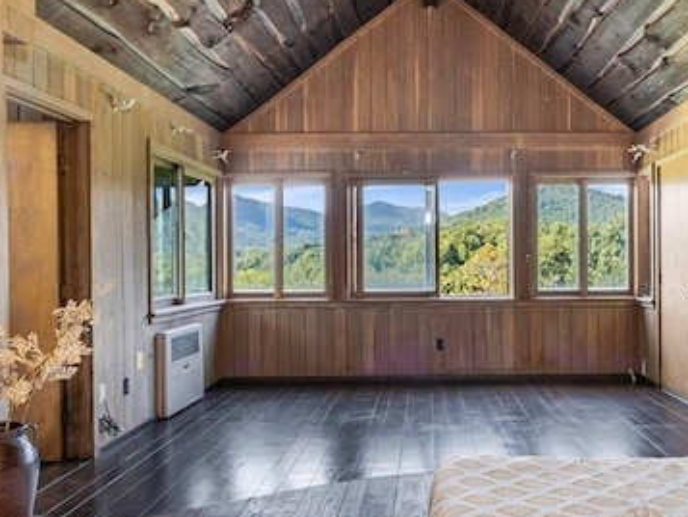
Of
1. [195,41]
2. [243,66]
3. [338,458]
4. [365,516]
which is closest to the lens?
[365,516]

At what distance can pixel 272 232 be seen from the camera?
6.37 m

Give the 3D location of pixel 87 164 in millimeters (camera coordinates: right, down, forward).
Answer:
(-1557, -562, 3815)

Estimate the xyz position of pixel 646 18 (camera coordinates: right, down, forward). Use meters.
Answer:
(2.15, -1.70, 4.41)

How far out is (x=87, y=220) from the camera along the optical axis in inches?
149

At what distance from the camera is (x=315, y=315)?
6230 millimetres

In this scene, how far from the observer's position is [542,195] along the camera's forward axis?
621 cm

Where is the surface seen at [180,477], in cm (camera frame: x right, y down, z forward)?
(-90, 121, 337)

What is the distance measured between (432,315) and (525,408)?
59.3 inches

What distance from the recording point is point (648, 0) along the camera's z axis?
425 cm

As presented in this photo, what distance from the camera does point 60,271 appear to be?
374 centimetres

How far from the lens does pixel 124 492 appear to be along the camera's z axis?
313 centimetres

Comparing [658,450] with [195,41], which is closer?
[658,450]

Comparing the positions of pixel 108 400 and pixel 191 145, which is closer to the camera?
pixel 108 400

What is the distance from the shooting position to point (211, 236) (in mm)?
6137

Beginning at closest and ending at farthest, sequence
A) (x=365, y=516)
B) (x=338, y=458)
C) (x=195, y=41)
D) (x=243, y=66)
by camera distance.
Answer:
1. (x=365, y=516)
2. (x=338, y=458)
3. (x=195, y=41)
4. (x=243, y=66)

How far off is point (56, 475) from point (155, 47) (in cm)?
276

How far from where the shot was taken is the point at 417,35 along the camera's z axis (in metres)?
6.15

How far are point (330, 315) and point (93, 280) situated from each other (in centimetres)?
283

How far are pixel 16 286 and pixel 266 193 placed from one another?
301 cm

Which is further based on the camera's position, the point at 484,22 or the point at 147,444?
the point at 484,22

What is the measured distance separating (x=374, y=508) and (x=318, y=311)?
342 centimetres

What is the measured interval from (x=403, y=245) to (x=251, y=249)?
1.57 meters
